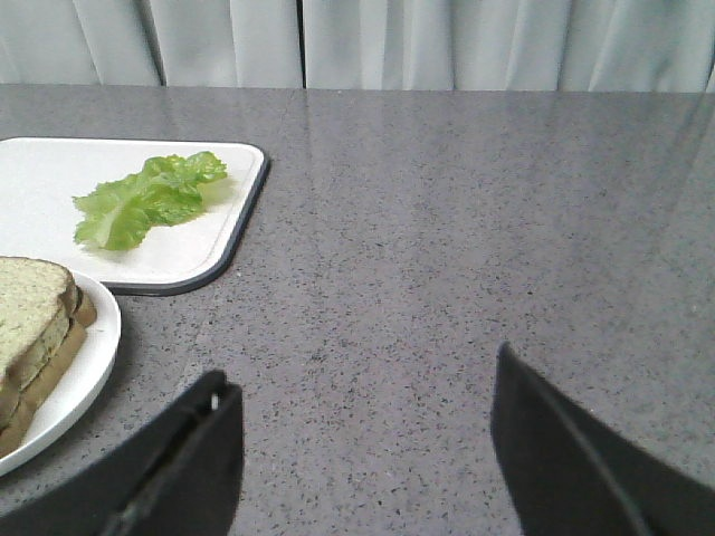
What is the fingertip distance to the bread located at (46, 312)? Looks like 293 millimeters.
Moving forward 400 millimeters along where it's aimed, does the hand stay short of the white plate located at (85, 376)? No.
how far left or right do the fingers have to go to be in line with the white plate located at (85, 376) Approximately 171 millimeters to the left.
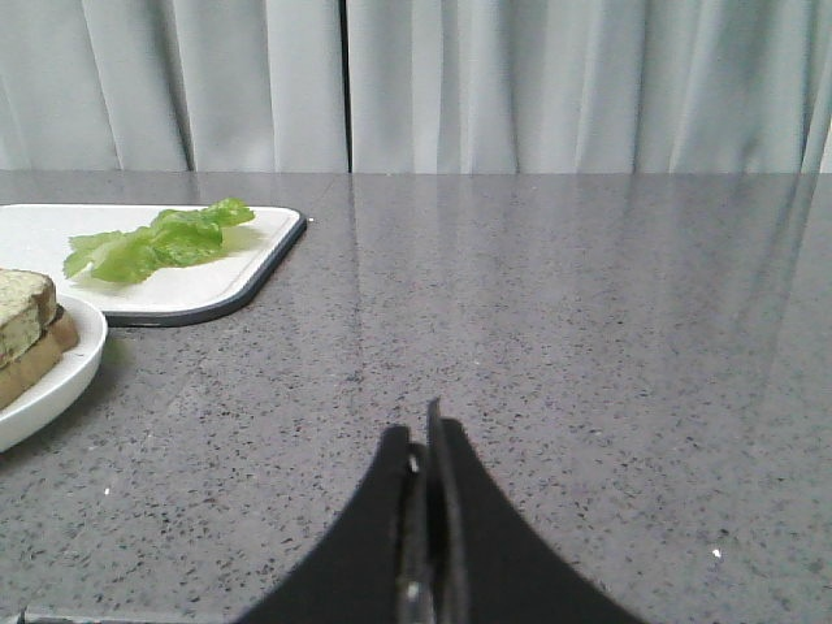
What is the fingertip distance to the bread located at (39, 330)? Looks like 279 millimeters.
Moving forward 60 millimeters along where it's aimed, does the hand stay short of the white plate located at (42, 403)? Yes.
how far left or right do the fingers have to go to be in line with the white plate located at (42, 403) Approximately 161 millimeters to the left.
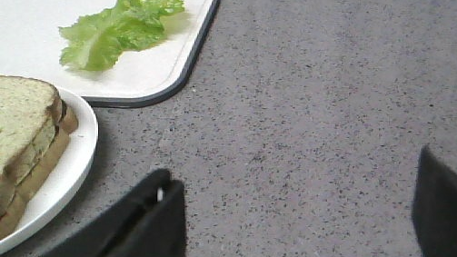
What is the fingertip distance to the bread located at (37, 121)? Looks like 293 millimeters.
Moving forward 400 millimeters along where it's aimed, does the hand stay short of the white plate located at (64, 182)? No.
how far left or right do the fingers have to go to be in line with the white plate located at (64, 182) Approximately 171 millimeters to the left.
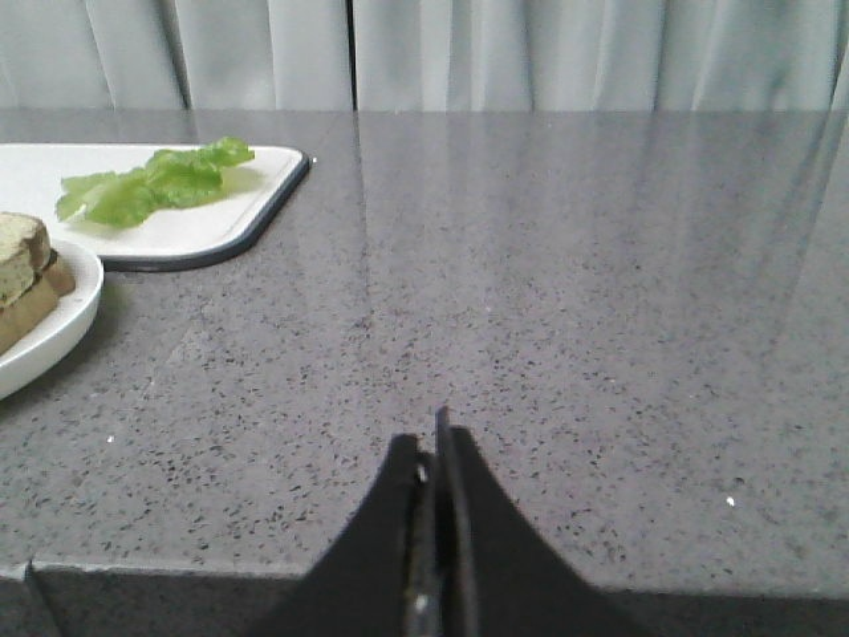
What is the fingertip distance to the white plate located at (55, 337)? Looks like 224 millimeters.
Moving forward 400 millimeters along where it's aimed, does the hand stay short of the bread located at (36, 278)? No.
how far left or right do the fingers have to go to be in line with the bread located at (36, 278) Approximately 190 millimeters to the left.
